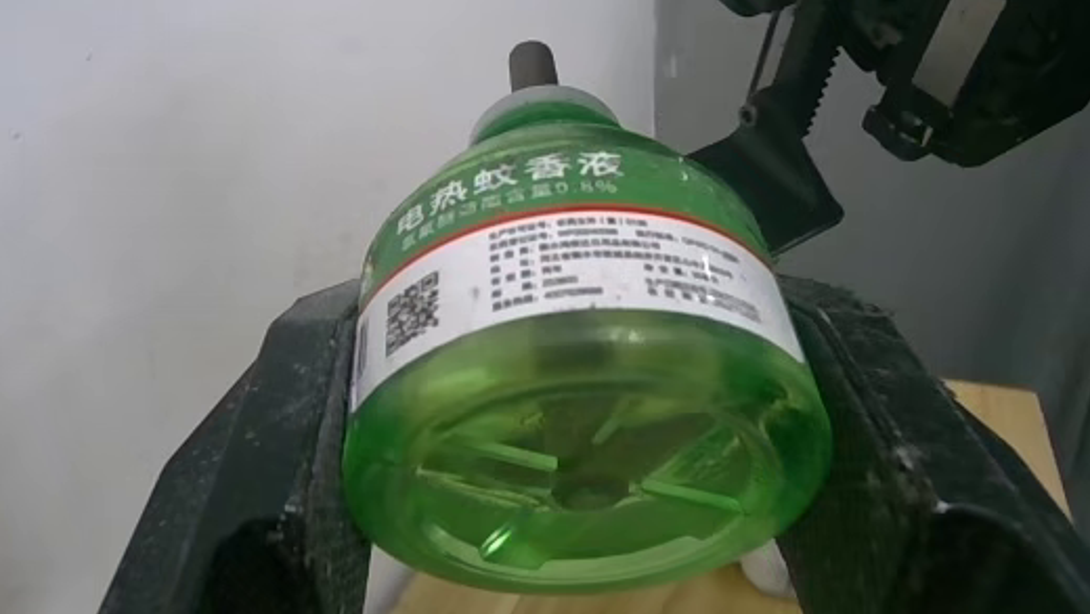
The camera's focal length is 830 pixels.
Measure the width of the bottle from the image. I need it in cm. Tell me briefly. To grasp the bottle, the gripper must open about 4.6 centimetres.
